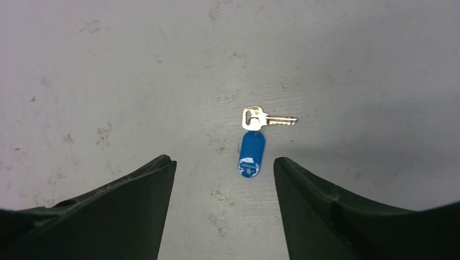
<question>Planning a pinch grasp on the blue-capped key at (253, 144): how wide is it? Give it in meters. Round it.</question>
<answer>0.02 meters</answer>
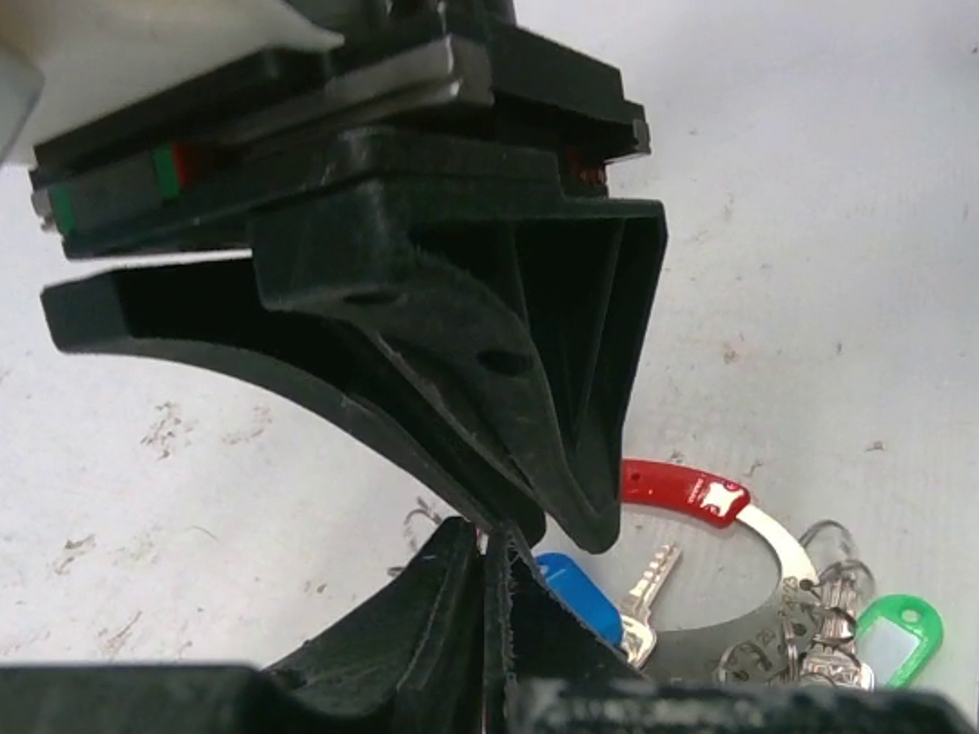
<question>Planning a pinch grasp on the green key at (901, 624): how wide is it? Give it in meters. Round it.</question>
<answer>0.03 meters</answer>
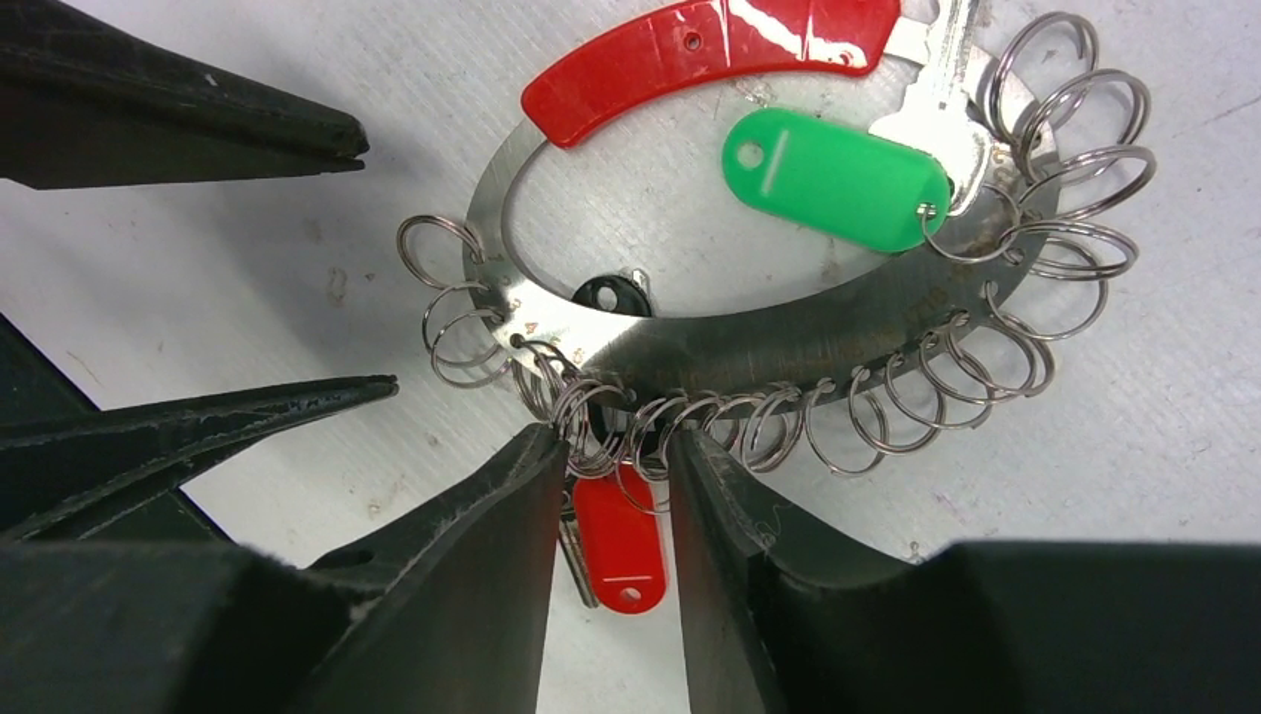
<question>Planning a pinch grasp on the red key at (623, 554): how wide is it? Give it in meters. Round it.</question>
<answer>0.02 meters</answer>
